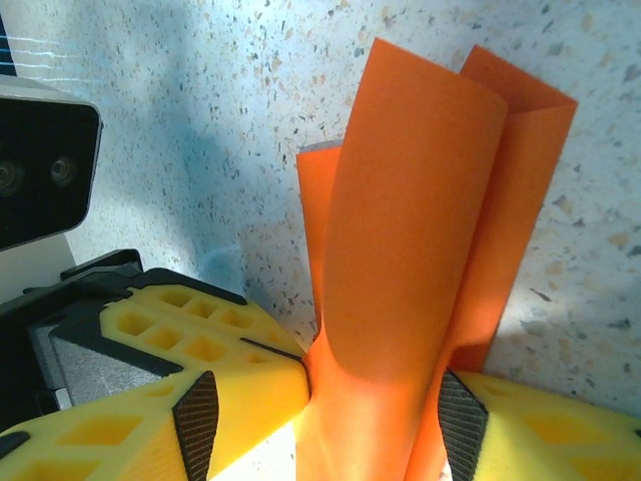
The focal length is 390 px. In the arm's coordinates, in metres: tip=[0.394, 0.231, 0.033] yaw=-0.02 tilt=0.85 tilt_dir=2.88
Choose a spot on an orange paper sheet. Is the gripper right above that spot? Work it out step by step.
Orange paper sheet: pixel (408, 194)
Spot straight below the gripper: (340, 383)
Error right in the picture ~ 0.017 m
Error up in the picture ~ 0.047 m
Picture right, in the arm's axes = (cos(yaw), sin(yaw)) = (cos(-0.02), sin(-0.02)) = (1.000, -0.020)
Picture up, in the arm's axes = (-sin(yaw), cos(yaw)) = (0.020, 1.000)
Move = error right * picture right + error up * picture up = 0.017 * (1.000, -0.020) + 0.047 * (0.020, 1.000) = (0.018, 0.047) m
New position = tip + move = (0.394, 0.231) + (0.018, 0.047) = (0.412, 0.278) m
Length of the move = sqrt(0.018**2 + 0.047**2) = 0.050 m
Lined up (within 0.02 m)? 0.050 >= 0.02, so no
